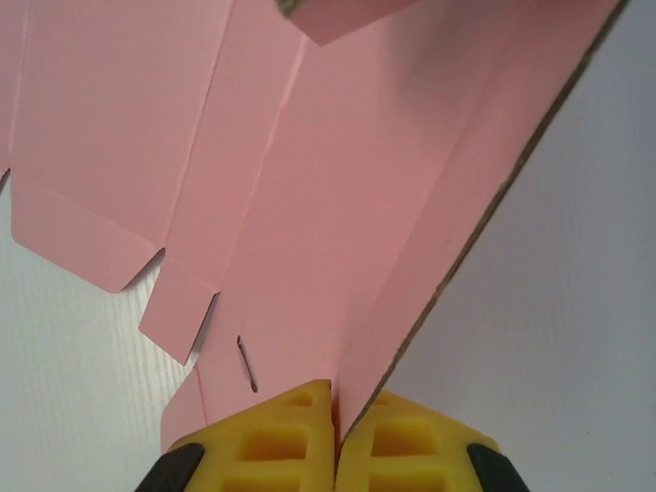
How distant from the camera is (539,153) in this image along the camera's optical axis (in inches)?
7.84

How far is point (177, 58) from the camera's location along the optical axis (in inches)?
6.79

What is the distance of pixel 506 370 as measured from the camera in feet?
0.661

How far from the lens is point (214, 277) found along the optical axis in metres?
0.190

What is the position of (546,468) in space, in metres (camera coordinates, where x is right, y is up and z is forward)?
(0.110, -0.113, 0.201)

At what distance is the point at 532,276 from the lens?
0.200 m

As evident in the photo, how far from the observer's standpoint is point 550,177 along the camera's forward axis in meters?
0.199

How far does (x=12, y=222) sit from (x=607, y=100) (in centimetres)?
31.3

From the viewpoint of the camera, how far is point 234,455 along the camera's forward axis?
0.204ft

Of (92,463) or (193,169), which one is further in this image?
(92,463)

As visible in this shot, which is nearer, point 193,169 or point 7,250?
point 193,169

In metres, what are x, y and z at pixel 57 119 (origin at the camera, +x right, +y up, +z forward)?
(-0.135, 0.063, 0.197)

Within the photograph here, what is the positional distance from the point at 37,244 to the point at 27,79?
8.3cm

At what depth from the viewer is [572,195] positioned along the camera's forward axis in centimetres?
19.8

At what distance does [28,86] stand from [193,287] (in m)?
0.129

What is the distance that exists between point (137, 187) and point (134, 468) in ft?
0.485

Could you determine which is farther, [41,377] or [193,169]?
[41,377]
